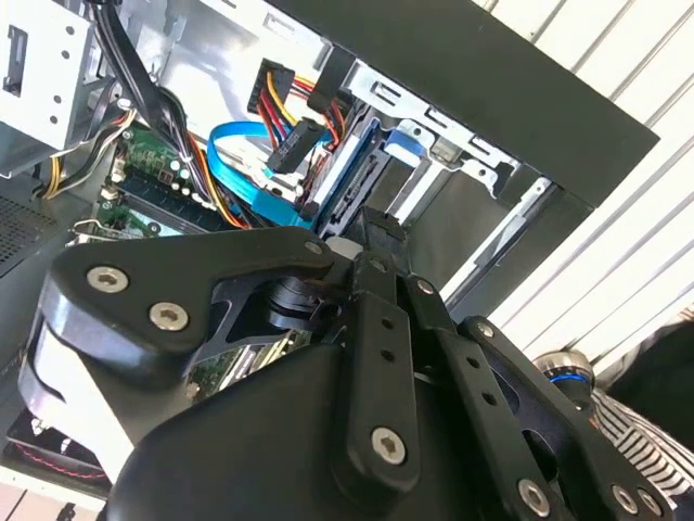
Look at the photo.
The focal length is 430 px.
Along the optical axis, what's the offset from the spot at pixel column 339, row 274 to the spot at pixel column 599, row 121?
A) 153mm
B) 298mm
C) 78mm
D) 40mm

D)

The spot at pixel column 631, row 53 is how far from the camera?
A) 490mm
B) 313mm

B)

Please verify whether the lens is less than 100mm from the spot at pixel column 172, row 301.
A) No
B) Yes

B)

between the spot at pixel column 556, row 96 and the spot at pixel column 310, row 449 which is further from camera
A) the spot at pixel column 310, row 449
B) the spot at pixel column 556, row 96

B)

How far does the spot at pixel column 105, row 442 lie from the point of view of this shot?
A) 67mm
B) 94mm
C) 48mm

A)

